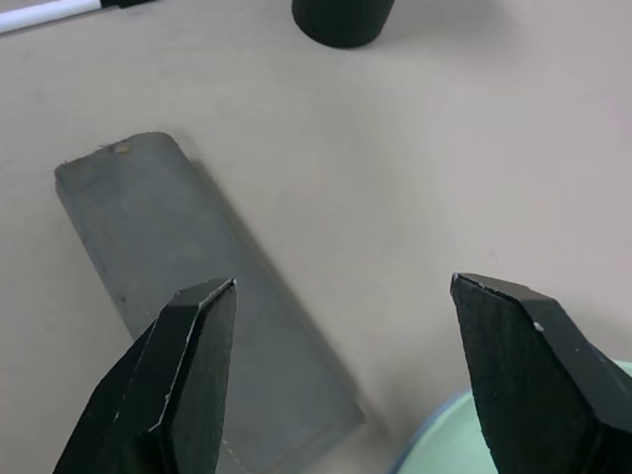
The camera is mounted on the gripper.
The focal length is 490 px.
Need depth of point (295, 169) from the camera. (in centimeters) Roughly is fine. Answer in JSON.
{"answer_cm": 24}
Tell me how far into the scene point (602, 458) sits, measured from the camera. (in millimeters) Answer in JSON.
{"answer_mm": 63}
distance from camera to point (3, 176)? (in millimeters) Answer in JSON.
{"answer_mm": 214}
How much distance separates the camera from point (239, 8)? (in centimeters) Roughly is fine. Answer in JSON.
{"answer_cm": 28}
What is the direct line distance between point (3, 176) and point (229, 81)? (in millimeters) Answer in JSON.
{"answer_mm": 120}
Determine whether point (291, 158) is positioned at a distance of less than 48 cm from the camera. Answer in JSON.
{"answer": true}
